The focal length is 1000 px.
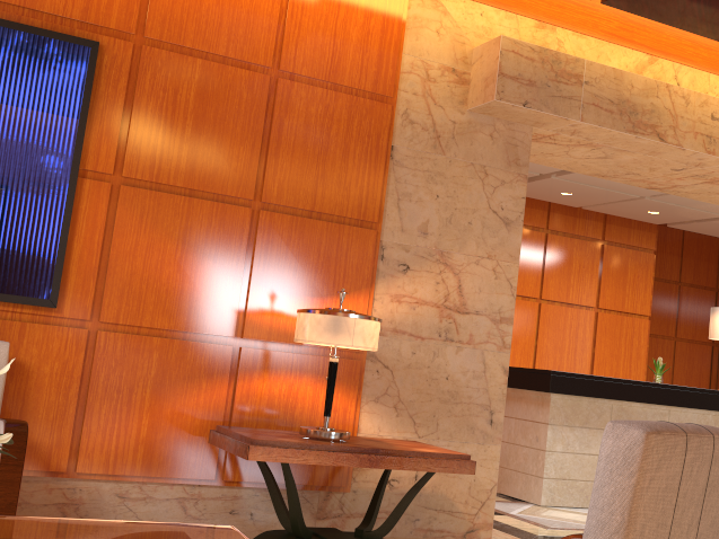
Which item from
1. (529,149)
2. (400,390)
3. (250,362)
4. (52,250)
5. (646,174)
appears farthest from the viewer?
(646,174)

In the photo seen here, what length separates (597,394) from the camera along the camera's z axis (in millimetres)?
8649

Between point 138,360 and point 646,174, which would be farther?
point 646,174

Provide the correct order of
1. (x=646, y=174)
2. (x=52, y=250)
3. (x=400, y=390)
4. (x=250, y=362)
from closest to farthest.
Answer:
1. (x=52, y=250)
2. (x=250, y=362)
3. (x=400, y=390)
4. (x=646, y=174)

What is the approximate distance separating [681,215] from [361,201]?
542cm

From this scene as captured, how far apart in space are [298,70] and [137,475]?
249 centimetres

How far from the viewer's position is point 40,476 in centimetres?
536

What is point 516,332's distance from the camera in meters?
11.1

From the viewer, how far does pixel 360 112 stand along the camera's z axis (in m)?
6.14

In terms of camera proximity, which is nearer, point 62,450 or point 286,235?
point 62,450

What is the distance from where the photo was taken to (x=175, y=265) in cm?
565

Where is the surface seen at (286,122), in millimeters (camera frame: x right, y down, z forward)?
(-433, -875, 5943)

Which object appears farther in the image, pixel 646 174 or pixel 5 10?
pixel 646 174

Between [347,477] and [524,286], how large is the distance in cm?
556

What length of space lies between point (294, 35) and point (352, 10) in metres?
0.43

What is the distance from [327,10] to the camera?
239 inches

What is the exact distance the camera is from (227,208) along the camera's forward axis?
5.78m

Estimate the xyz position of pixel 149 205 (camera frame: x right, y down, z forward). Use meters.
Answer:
(-1.16, -0.35, 5.61)

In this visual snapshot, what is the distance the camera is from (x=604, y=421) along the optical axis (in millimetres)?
8756

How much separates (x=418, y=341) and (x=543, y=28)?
2.33 meters

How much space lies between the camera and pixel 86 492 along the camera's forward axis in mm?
5470

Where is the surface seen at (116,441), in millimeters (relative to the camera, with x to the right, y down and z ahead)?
(-1297, 921, 5497)

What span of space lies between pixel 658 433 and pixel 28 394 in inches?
153
